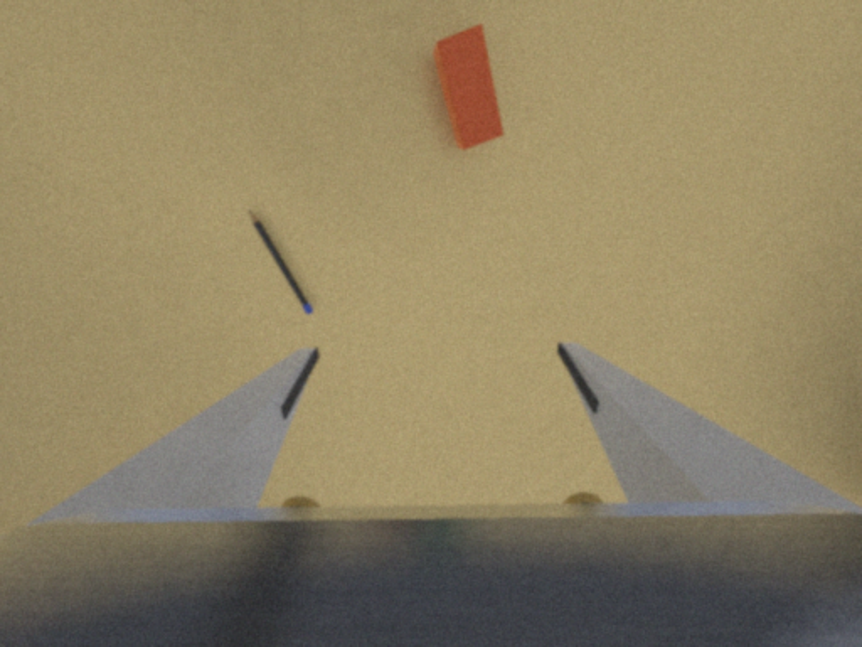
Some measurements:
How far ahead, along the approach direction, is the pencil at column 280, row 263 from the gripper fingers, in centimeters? About 23.0 centimeters.
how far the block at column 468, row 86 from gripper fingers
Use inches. About 9.0 inches.
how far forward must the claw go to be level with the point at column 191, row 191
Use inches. About 9.1 inches.
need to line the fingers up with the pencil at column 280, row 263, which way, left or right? Left.
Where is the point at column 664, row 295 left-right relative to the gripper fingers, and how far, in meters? Right by 0.260 meters.
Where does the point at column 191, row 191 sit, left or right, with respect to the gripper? Left.
